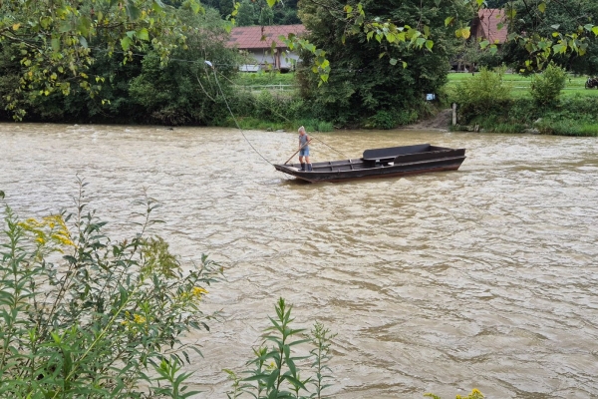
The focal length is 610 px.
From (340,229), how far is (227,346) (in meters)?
5.50

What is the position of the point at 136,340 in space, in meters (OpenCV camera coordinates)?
(-0.82, 0.71, 3.06)

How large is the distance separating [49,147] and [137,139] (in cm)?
447

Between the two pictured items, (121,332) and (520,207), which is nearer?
(121,332)

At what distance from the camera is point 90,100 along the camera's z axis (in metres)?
37.1

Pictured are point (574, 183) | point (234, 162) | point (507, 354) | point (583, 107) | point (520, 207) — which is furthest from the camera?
point (583, 107)

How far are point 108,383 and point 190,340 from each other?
9.33ft

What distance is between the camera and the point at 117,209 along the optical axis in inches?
522

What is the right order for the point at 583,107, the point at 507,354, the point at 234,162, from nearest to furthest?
1. the point at 507,354
2. the point at 234,162
3. the point at 583,107

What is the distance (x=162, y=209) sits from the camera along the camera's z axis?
13547 mm

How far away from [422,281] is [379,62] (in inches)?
964

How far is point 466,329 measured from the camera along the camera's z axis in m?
7.00

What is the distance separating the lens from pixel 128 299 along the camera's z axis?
2.77m

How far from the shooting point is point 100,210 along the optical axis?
1309cm

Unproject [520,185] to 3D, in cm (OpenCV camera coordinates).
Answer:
(579, -38, 1590)

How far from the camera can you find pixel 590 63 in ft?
102

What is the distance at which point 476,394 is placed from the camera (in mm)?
2795

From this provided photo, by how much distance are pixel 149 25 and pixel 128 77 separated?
1235 inches

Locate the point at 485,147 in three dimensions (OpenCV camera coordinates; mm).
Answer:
(7266, -2034, 23656)

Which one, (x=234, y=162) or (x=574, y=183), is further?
(x=234, y=162)

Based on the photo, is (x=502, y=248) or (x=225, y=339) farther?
(x=502, y=248)

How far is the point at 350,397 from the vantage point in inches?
217

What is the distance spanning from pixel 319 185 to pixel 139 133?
1775cm
